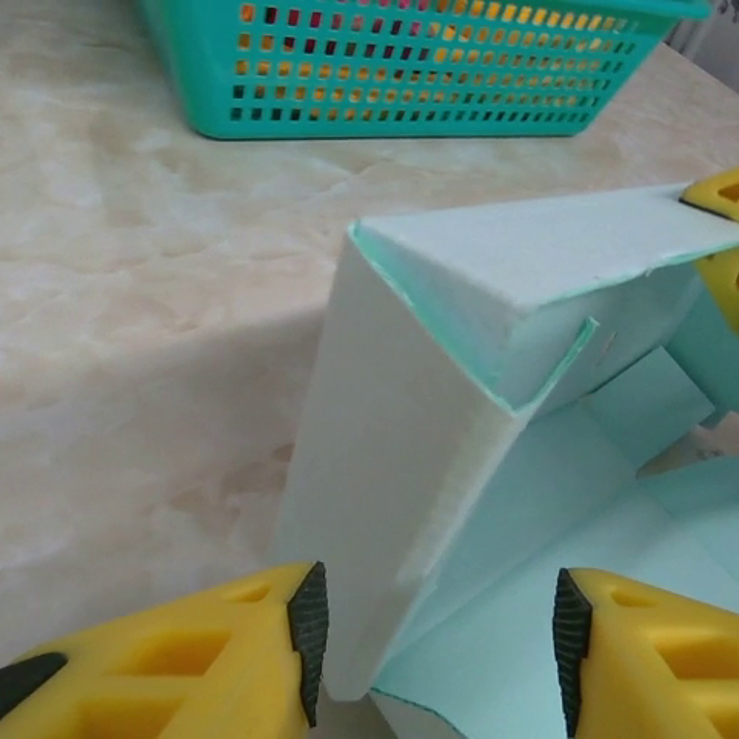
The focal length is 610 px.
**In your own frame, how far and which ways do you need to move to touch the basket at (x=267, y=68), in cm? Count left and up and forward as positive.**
[+8.7, +7.8, +26.6]

